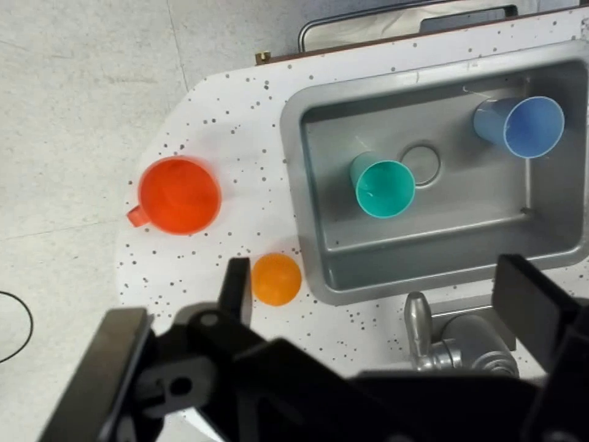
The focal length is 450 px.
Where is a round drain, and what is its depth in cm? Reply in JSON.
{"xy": [421, 164], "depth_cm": 41.6}
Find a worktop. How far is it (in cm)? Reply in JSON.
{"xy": [250, 117], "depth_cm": 34.7}
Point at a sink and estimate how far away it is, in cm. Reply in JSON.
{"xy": [470, 197], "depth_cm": 42.6}
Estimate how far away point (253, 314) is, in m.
0.379
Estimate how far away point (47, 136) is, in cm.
86.5
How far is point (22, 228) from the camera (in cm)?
92.5
